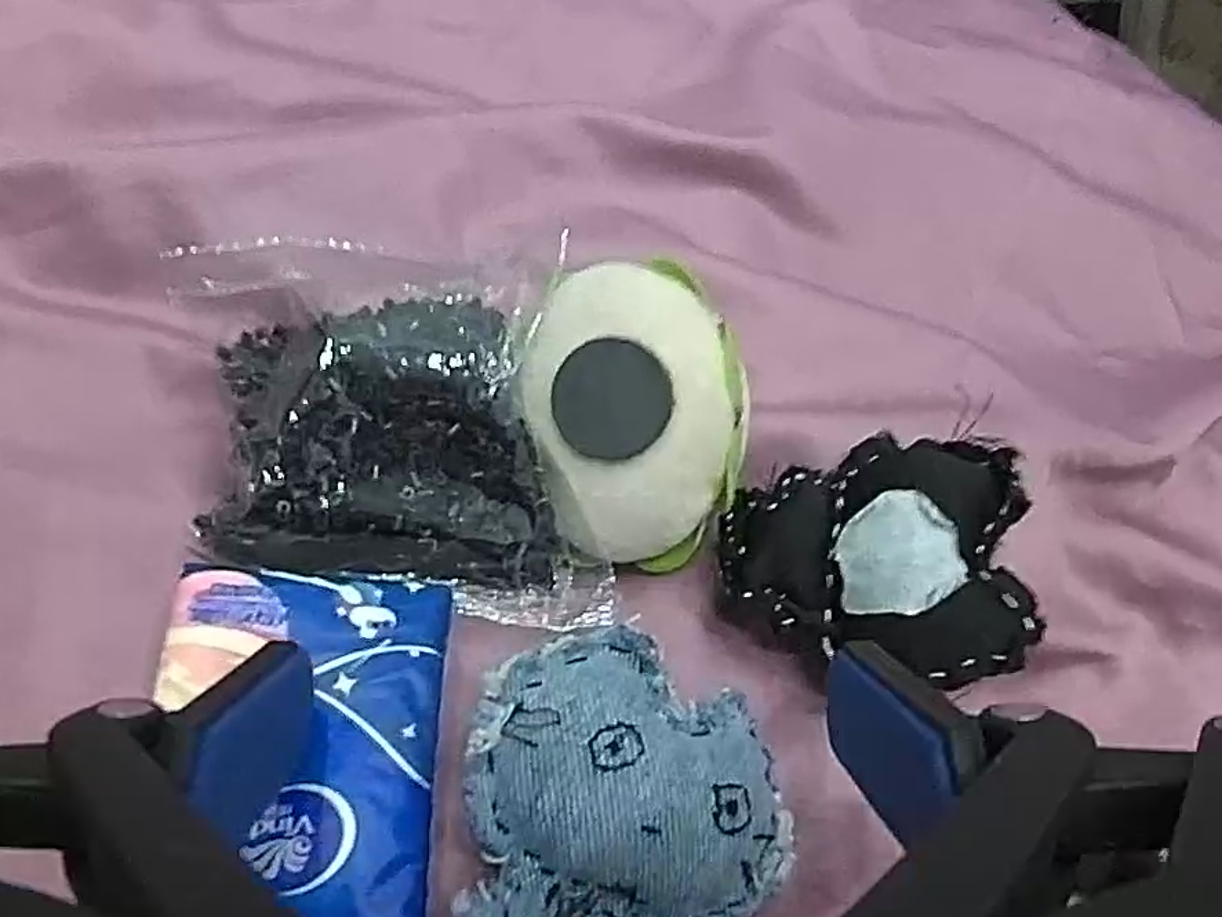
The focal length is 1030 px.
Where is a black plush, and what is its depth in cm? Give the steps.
Location: (890, 571)
Edge pixels: (717, 561), (992, 561)
Apparent size = 992 - 717 = 275 px
Actual size ≈ 5.5 cm
Distance from the camera = focal length · actual size / apparent size = 1030 · 5.5 / 275 = 20.6 cm
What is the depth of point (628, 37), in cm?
30.1
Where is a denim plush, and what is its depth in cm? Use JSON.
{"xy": [628, 792], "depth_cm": 16.3}
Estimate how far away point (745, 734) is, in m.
0.18
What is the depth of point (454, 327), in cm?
20.8
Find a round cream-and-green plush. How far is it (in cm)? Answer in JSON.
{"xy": [635, 419], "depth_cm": 19.6}
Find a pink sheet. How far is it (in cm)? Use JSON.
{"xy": [448, 19], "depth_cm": 28.8}
